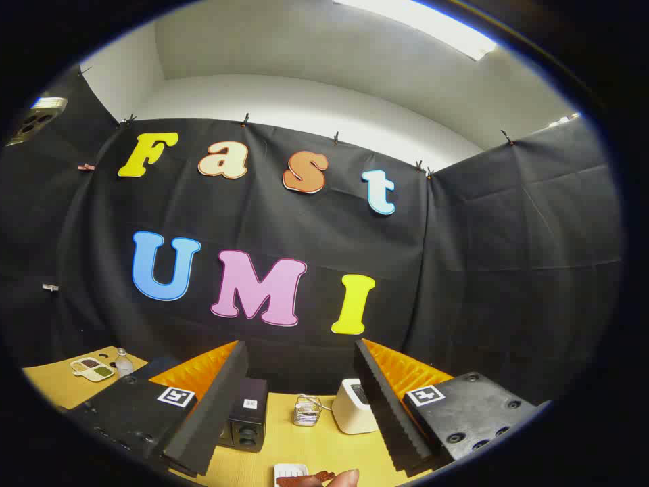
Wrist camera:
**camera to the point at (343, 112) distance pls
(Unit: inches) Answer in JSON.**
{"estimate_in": 49.1}

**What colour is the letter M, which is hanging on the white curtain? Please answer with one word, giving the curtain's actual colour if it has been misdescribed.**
Black

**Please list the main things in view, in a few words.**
Colourful letters, black cloth, gripper jaws, table, ceiling light, small tabletop objects

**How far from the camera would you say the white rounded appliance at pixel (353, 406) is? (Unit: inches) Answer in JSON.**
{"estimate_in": 17.5}

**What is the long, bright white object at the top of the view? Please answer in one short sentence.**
It is a ceiling light.

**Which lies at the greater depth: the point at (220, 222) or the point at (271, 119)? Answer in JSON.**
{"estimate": "point at (271, 119)"}

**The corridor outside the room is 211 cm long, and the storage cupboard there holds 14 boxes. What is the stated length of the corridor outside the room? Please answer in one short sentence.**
The corridor is stated to be 211 cm long.

